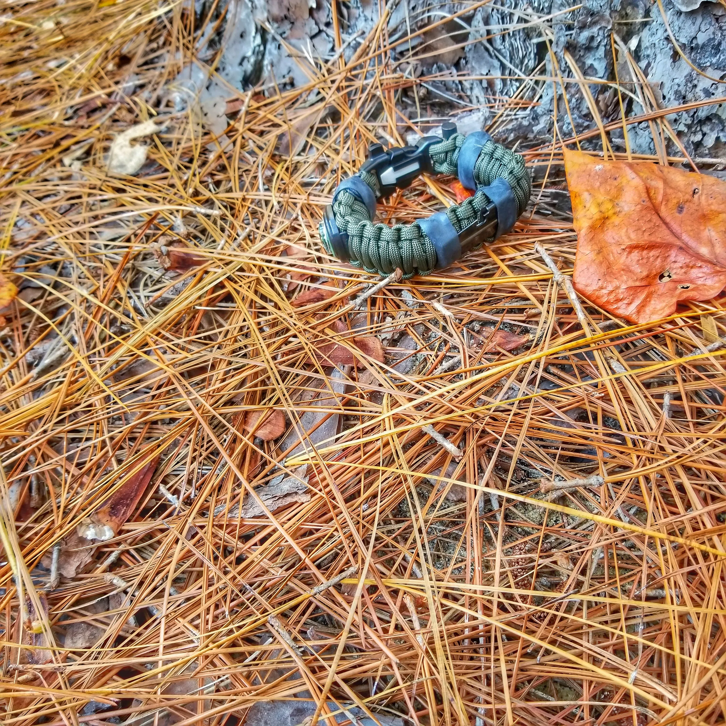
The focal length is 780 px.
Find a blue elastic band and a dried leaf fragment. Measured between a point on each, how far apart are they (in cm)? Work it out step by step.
Blue elastic band: at (502, 204), depth ≈ 30.5 cm
Dried leaf fragment: at (117, 505), depth ≈ 28.8 cm
Difference in the image plane ≈ 18.5 cm
Depth difference = 30.5 - 28.8 = 1.7 cm
Total distance = √(difference in the image plane² + depth difference²) = √(18.5² + 1.7²) = 18.6 cm
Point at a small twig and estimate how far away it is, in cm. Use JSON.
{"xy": [564, 285], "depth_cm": 29.3}
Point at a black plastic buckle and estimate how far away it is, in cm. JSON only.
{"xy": [399, 164], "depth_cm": 33.4}
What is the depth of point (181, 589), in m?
0.272
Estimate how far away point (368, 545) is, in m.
0.265
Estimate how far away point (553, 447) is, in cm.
27.4
